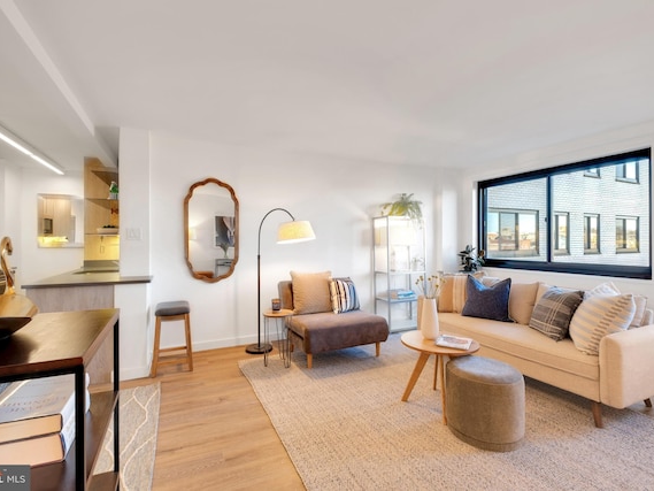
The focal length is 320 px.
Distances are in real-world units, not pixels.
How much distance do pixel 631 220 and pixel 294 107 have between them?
3.73 metres

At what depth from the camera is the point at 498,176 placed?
4.72 meters

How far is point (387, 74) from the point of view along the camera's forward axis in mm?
2247

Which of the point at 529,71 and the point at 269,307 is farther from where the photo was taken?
the point at 269,307

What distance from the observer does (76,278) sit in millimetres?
3011

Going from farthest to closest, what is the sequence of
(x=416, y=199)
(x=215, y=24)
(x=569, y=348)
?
(x=416, y=199) → (x=569, y=348) → (x=215, y=24)

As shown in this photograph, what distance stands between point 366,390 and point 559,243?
318 cm

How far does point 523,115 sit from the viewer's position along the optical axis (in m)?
3.04

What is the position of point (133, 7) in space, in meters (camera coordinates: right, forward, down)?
(-0.97, 1.60, -1.19)

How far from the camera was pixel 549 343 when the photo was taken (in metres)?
2.59

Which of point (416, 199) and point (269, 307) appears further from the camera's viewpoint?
point (416, 199)

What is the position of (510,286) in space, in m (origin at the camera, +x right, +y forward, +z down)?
(1.90, 3.40, 0.43)

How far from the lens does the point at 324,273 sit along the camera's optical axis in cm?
391

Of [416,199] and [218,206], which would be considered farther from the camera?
[416,199]

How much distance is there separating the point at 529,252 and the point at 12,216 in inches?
295

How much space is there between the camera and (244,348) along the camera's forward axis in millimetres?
3728

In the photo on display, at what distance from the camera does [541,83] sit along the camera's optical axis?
243cm

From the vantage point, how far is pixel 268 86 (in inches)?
94.8

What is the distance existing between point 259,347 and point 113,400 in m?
2.51

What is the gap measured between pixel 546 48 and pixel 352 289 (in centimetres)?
271

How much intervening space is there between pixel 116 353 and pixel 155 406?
1600 millimetres

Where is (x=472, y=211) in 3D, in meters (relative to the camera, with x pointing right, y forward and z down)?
(2.25, 5.05, -0.53)

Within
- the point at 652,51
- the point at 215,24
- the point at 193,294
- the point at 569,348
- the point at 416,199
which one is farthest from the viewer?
the point at 416,199
